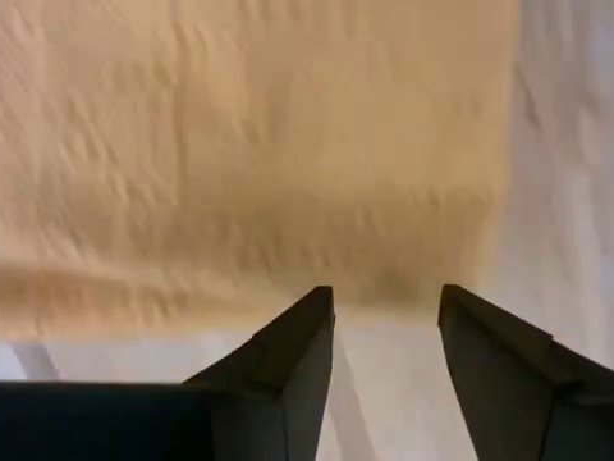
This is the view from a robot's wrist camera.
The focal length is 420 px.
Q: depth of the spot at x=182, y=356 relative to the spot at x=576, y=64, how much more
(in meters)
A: 0.039
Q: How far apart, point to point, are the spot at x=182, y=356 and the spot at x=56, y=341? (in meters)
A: 0.050
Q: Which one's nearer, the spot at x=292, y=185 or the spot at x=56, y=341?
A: spot at x=292, y=185
